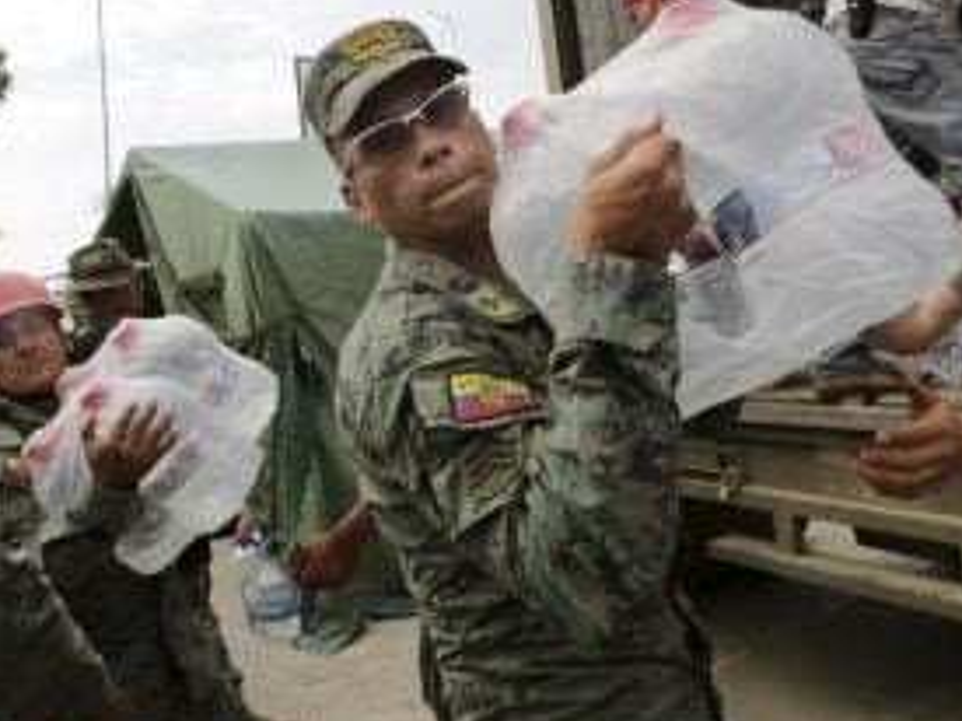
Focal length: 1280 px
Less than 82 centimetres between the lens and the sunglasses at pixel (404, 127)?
no
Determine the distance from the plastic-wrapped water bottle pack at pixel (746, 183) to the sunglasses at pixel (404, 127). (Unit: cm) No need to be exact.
34 centimetres
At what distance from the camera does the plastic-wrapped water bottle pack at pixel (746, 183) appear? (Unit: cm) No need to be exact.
118 centimetres
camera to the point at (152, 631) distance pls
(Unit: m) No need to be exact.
2.10 metres
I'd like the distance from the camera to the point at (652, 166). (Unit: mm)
1029 millimetres
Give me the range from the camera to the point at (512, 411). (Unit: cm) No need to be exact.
114 centimetres
